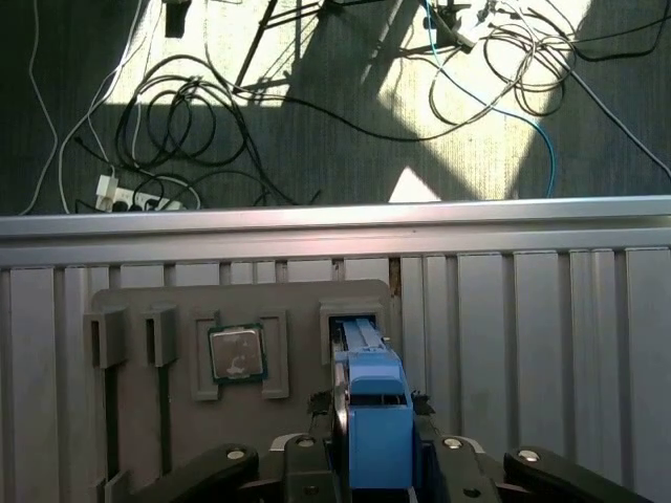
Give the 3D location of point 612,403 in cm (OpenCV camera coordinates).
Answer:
(19.5, 10.3, 28.8)

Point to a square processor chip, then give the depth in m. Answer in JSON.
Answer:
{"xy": [236, 351], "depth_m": 0.272}

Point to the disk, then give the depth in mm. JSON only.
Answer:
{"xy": [369, 402], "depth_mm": 129}

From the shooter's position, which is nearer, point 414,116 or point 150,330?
point 150,330

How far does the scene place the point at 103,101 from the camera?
1.146 m

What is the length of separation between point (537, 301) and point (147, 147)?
44.37 inches

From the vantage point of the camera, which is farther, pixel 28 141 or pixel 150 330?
pixel 28 141

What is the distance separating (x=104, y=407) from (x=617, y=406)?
352mm

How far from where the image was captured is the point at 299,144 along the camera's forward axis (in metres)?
1.127

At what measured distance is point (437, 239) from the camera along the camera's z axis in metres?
0.291

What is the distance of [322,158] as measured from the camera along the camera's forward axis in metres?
1.125

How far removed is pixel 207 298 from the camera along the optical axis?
0.930 feet

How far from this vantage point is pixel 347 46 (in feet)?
3.697

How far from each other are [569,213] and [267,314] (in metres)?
0.221

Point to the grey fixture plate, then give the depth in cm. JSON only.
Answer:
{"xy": [295, 299], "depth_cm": 28.4}

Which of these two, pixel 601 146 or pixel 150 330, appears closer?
pixel 150 330

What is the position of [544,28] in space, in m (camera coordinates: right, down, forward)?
(0.572, -0.623, 1.120)

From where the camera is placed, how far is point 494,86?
3.679ft

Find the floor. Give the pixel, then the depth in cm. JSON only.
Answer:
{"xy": [331, 168], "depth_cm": 112.5}

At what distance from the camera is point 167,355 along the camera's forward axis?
26.8 cm

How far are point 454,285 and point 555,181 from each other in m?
1.000
